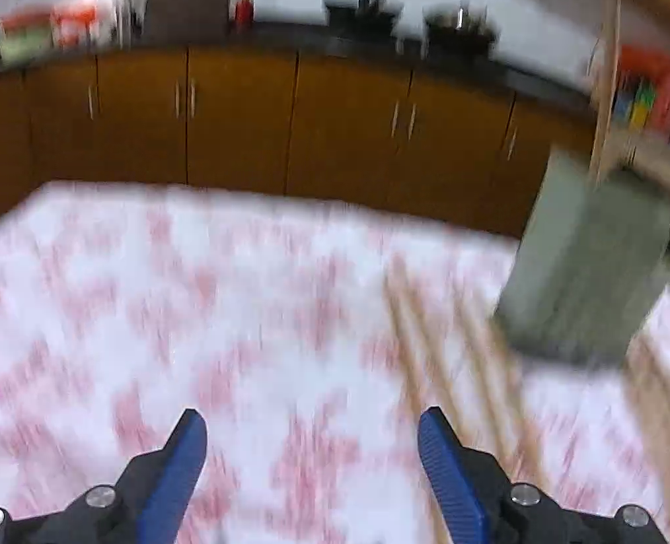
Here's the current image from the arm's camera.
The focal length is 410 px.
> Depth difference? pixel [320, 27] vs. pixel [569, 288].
Depth difference is 136.4 cm.
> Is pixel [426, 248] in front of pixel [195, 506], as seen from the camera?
no
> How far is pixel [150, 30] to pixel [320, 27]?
78.9 cm or so.
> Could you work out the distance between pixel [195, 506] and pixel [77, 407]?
9.8 cm or so.
